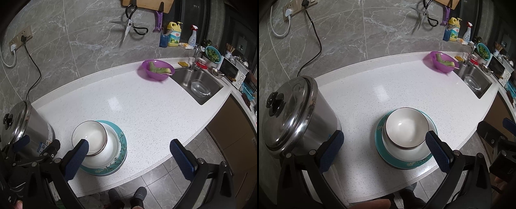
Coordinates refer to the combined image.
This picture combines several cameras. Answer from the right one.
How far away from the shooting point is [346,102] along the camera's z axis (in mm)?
393

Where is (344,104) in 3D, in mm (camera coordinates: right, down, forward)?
(-172, 6, 386)

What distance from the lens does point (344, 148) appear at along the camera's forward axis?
10.86 inches

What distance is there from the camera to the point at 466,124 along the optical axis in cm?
31.0

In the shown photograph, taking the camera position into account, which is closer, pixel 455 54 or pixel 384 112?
pixel 384 112

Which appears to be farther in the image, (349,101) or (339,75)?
(339,75)

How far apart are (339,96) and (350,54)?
0.254m

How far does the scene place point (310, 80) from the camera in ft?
0.737

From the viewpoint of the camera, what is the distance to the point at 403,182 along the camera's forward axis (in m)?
0.212

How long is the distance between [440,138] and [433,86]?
26.5cm

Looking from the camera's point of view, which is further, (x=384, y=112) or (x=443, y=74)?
(x=443, y=74)

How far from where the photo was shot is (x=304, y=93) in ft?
0.628

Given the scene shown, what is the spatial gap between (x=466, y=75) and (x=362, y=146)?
1172mm

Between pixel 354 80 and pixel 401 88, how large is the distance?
240 mm

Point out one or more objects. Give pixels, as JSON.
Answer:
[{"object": "small white bowl", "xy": [406, 127]}, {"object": "teal flowered plate", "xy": [380, 144]}, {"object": "lidded steel pot", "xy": [291, 115]}, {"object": "larger white bowl", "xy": [419, 152]}]

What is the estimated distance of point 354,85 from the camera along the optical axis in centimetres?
45.9

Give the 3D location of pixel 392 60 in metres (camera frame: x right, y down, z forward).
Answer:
(0.040, -0.265, 0.578)

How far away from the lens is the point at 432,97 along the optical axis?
1.326 ft
